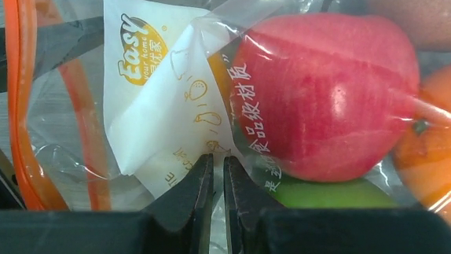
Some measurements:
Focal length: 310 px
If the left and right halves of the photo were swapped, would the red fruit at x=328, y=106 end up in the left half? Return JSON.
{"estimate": "yes"}
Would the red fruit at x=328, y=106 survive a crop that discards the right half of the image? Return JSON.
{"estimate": "no"}
